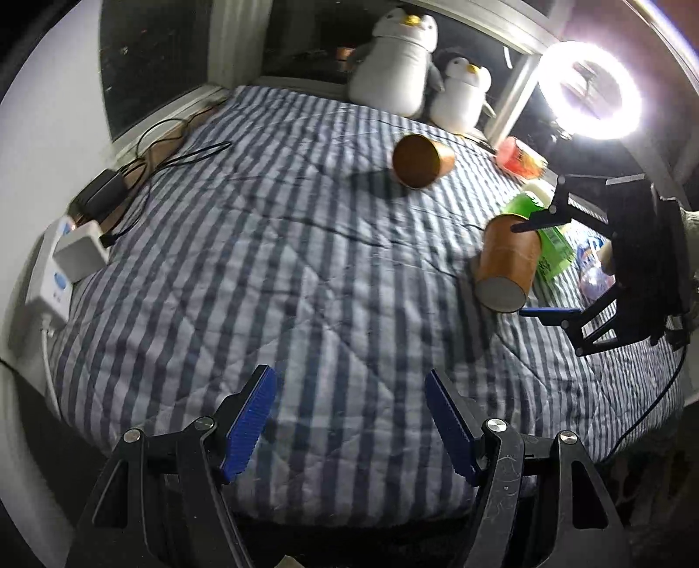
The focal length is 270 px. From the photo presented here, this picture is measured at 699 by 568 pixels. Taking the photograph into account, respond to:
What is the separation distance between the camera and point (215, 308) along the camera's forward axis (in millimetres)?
190

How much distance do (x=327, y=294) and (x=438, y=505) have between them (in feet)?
0.630

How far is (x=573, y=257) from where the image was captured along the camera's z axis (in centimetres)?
26.5

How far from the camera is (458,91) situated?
0.443m

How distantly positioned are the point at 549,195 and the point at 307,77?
0.650m

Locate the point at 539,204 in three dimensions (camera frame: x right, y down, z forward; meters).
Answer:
(0.270, -0.134, 0.299)

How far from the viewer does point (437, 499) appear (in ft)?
0.496

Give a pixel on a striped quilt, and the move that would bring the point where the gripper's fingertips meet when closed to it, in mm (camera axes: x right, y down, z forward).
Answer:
[261,271], offset (-74, -57, 85)

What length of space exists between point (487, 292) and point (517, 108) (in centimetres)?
64.3

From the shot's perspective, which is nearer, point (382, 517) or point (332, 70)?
point (382, 517)

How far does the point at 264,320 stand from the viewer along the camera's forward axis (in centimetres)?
19.5

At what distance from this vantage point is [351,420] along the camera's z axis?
6.76 inches

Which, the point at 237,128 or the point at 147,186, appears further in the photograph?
the point at 237,128

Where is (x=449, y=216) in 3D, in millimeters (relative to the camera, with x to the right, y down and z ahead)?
(127, -106, 320)

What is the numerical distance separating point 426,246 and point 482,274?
0.069m

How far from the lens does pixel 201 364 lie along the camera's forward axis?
0.546 feet

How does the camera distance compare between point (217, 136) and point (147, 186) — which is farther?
point (217, 136)

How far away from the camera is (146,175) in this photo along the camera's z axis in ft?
0.829

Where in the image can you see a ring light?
(589, 89)
